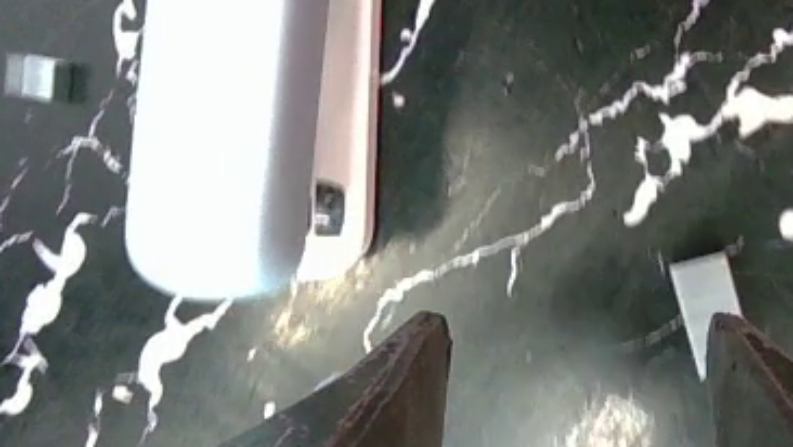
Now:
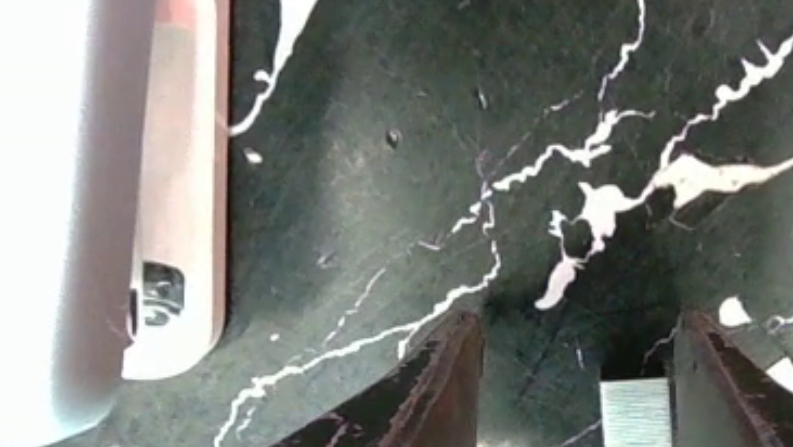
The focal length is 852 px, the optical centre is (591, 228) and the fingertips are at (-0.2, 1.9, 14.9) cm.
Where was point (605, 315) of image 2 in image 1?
[682, 227]
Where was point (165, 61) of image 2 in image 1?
[336, 24]
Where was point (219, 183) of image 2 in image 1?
[372, 121]
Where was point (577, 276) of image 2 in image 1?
[658, 194]
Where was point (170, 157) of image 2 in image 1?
[337, 99]
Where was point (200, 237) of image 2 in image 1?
[357, 163]
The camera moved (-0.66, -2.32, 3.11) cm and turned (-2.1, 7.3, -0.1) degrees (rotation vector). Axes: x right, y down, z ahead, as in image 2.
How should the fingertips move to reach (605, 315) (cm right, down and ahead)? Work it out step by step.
Match in image 1: (682, 227)
Lens distortion: small
With the camera's turn undone = (682, 227) rotated by (2.1, -7.3, 0.1) degrees = (573, 196)
Shift in y = 196 - 315 = -119 px
Pixels from centre = 196 - 228 = -32 px
Depth = (focal length * move down - pixels from centre * move ahead) / shift = (852 * (-2.32) - (-32) * 3.11) / (-119) = (-1976.64 - (-99.52)) / (-119) = -1877.12 / (-119) = 15.8 cm
Right of the camera = (x - centre x) * depth / focal length = (605 - 591) * 15.8 / 852 = 0.3 cm
Down from the camera = (y - centre y) * depth / focal length = (315 - 228) * 15.8 / 852 = 1.6 cm
From the fingertips = (right, down, depth) - fingertips = (0.3, 1.6, 15.8) - (-0.2, 1.9, 14.9) = (0.5, -0.3, 0.9) cm
If I closed now, would that point be between the fingertips? maybe
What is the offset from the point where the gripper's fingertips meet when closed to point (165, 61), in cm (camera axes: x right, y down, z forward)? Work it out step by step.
Match in image 1: (336, 24)
Lens distortion: small
With the camera's turn undone = (336, 24) rotated by (2.1, -7.3, 0.1) degrees = (210, -21)
Shift in y = -21 - 61 = -82 px
Pixels from centre = -21 - 228 = -249 px
Depth = (focal length * move down - pixels from centre * move ahead) / shift = (852 * (-2.32) - (-249) * 3.11) / (-82) = (-1976.64 - (-774.39)) / (-82) = -1202.25 / (-82) = 14.7 cm
Right of the camera = (x - centre x) * depth / focal length = (165 - 591) * 14.7 / 852 = -7.3 cm
Down from the camera = (y - centre y) * depth / focal length = (61 - 228) * 14.7 / 852 = -2.9 cm
From the fingertips = (right, down, depth) - fingertips = (-7.3, -2.9, 14.7) - (-0.2, 1.9, 14.9) = (-7.1, -4.8, -0.2) cm
If I closed now, would that point be between the fingertips? no
